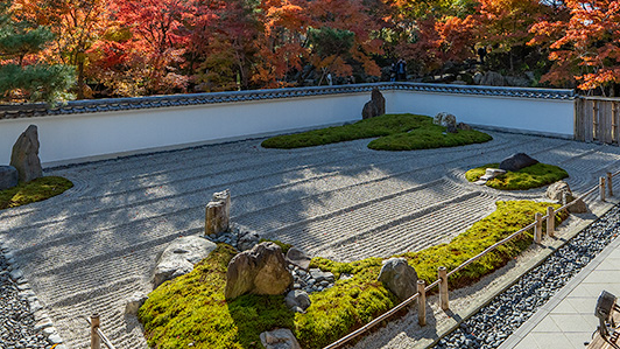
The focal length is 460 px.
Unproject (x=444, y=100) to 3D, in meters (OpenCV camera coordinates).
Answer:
(5.35, -2.91, 17.73)

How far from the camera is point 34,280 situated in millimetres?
6085

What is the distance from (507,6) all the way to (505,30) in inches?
38.9

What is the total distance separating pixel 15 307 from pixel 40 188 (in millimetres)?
4988

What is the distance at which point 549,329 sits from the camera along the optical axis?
4406 millimetres

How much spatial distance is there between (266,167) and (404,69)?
11604 millimetres

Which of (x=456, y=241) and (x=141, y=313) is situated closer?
(x=141, y=313)

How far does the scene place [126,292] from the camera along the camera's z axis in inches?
224

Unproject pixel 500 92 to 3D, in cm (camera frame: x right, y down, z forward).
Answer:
(682, -292, 1580)

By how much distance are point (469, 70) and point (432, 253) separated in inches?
634

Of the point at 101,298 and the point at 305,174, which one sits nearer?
the point at 101,298

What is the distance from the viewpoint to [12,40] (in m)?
10.4

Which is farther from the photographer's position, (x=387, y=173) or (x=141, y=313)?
(x=387, y=173)

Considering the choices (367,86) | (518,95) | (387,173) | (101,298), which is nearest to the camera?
(101,298)

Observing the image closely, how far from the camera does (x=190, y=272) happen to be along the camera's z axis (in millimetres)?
5757

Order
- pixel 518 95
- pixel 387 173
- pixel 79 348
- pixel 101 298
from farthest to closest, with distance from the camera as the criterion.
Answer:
pixel 518 95 > pixel 387 173 > pixel 101 298 > pixel 79 348

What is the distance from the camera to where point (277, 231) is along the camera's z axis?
7.33 metres

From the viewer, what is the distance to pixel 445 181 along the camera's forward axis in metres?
9.74

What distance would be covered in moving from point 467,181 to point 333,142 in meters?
5.57

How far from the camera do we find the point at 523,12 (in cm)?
1461

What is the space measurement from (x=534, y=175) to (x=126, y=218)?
7.93 meters

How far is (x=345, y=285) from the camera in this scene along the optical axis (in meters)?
5.35

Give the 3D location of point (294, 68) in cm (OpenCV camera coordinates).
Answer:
(-61, -452, 1975)
